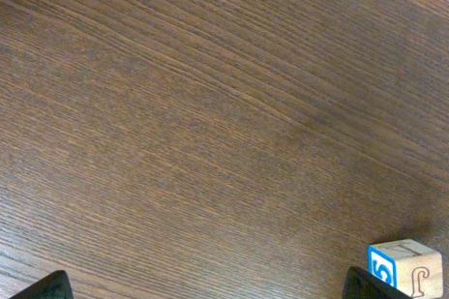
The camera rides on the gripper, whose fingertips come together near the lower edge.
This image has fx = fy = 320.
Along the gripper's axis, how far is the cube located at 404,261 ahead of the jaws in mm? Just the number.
79

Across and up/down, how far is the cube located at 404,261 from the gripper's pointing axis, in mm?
121 to the right, 61 down

